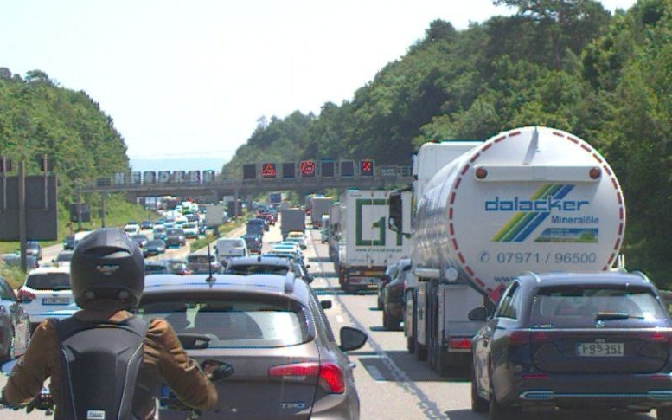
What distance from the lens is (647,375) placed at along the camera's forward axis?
2661cm

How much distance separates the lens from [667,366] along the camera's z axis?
1050 inches

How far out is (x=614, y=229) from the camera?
1542 inches

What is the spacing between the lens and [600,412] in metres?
27.4

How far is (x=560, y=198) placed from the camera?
3910 centimetres

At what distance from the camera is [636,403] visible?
26.7 meters
